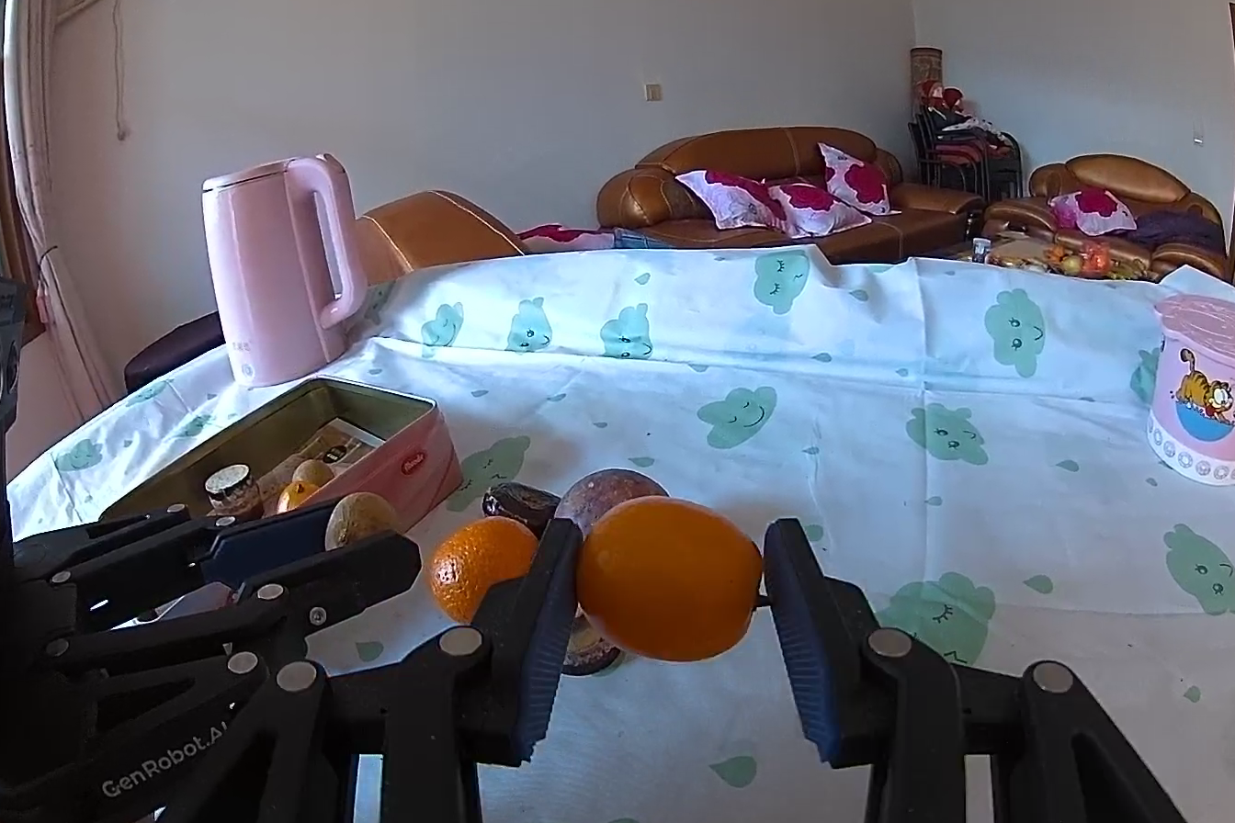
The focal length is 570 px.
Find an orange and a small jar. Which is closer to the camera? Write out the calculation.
Orange: at (664, 573), depth ≈ 10.3 cm
Small jar: at (231, 490), depth ≈ 24.9 cm
Depths: 10.3 < 24.9
Closer: orange
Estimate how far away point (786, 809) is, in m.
0.128
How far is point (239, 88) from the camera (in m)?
1.512
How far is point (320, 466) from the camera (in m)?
0.280
